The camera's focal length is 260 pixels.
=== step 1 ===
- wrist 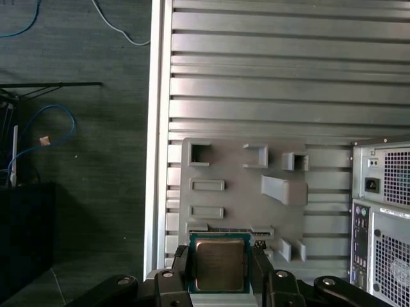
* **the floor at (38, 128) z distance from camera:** 51 inches.
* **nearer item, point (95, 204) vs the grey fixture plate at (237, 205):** The grey fixture plate at (237, 205).
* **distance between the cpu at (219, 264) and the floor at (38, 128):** 57 inches.
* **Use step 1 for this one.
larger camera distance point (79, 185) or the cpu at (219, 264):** Point (79, 185).
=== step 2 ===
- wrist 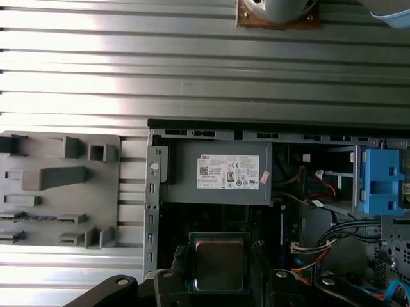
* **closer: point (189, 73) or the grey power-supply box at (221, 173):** The grey power-supply box at (221, 173).
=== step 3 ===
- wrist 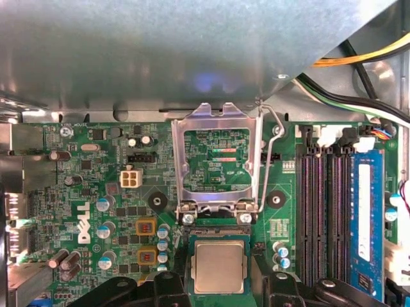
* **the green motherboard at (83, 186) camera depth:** 6 inches.
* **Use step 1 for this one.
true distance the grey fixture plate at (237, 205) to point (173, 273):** 13 inches.
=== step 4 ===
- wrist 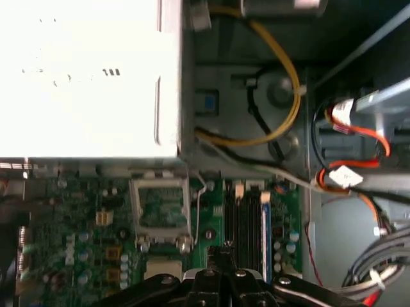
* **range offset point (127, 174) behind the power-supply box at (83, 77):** 6 inches.
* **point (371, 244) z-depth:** 7 inches.
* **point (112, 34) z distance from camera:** 4 inches.
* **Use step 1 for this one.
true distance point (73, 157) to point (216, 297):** 44 inches.
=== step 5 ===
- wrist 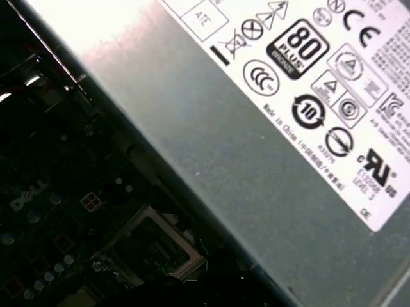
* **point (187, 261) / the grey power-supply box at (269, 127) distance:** 6 inches.
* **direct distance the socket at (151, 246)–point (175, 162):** 6 inches.
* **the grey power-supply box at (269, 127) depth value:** 2 inches.
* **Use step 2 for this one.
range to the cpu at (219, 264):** 6 inches.
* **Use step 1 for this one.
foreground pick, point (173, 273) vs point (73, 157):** Point (173, 273).
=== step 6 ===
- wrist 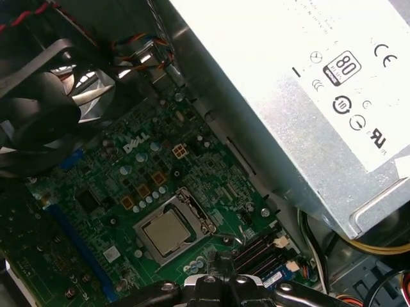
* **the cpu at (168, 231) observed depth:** 9 inches.
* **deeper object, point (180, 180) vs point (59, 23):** Point (180, 180).
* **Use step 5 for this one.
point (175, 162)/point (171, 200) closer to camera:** Point (175, 162).
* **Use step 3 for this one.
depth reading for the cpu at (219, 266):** 6 inches.
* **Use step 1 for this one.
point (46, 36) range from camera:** 51 inches.
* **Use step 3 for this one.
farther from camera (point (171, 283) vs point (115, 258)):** Point (115, 258).
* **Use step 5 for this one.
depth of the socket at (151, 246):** 7 inches.
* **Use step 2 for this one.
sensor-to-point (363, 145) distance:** 13 inches.
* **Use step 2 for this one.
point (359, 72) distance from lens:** 19 inches.
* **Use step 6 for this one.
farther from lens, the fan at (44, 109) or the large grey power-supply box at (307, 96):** The fan.
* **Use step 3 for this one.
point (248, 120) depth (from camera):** 5 inches.
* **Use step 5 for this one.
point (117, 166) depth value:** 7 inches.
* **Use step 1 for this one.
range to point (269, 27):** 18 inches.
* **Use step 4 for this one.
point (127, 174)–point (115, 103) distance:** 6 inches.
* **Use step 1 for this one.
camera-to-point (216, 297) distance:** 18 inches.
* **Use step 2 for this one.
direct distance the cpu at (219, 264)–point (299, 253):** 13 inches.
